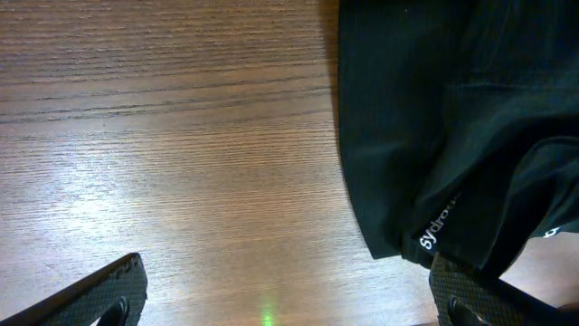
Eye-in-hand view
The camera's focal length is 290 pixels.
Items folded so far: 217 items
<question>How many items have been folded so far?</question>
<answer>So far, 217 items have been folded.</answer>
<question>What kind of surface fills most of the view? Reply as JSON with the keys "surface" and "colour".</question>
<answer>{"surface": "wood grain", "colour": "brown"}</answer>
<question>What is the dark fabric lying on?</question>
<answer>A wood-grain surface</answer>
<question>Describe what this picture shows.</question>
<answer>A rumpled piece of dark cloth with some white lettering lies on a brown wood-grain surface, with the dark tips of a gripper at the bottom edge.</answer>
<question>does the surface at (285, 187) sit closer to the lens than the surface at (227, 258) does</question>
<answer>Yes.</answer>
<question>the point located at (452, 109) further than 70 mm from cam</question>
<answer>Yes.</answer>
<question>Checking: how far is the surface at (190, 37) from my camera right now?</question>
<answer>It's 136 mm away.</answer>
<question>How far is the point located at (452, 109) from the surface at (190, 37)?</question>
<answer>They're about 127 mm apart.</answer>
